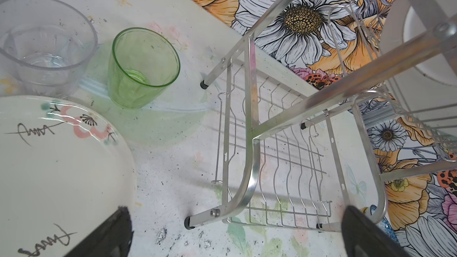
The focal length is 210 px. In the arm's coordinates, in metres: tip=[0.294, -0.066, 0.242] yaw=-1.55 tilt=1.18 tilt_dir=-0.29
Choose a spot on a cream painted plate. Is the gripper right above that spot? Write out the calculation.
Cream painted plate: at (39, 168)
Going straight down, the gripper lands at: (113, 246)
Gap right in the picture ≈ -0.095 m
Gap up in the picture ≈ 0.066 m
Picture right, in the arm's axes = (cos(yaw), sin(yaw)) = (cos(-1.55), sin(-1.55)) = (0.021, -1.000)
Picture up, in the arm's axes = (-sin(yaw), cos(yaw)) = (1.000, 0.021)
Move = gap right × picture right + gap up × picture up = -0.095 × (0.021, -1.000) + 0.066 × (1.000, 0.021) = (0.064, 0.096) m
Goal = tip + move = (0.294, -0.066) + (0.064, 0.096) = (0.358, 0.030) m
Distance to move = √(0.064² + 0.096²) = 0.115 m
Lined up (within 0.02 m)? 0.115 ≥ 0.02, so no
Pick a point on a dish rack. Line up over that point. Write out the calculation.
Dish rack: at (274, 144)
Going straight down, the gripper lands at: (113, 246)
Gap right in the picture ≈ 0.280 m
Gap up in the picture ≈ 0.188 m
Picture right, in the arm's axes = (cos(yaw), sin(yaw)) = (cos(-1.55), sin(-1.55)) = (0.021, -1.000)
Picture up, in the arm's axes = (-sin(yaw), cos(yaw)) = (1.000, 0.021)
Move = gap right × picture right + gap up × picture up = 0.280 × (0.021, -1.000) + 0.188 × (1.000, 0.021) = (0.194, -0.276) m
Goal = tip + move = (0.294, -0.066) + (0.194, -0.276) = (0.488, -0.342) m
Distance to move = √(0.194² + (-0.276)²) = 0.337 m
Already lined up (within 0.02 m)? 0.337 ≥ 0.02, so no
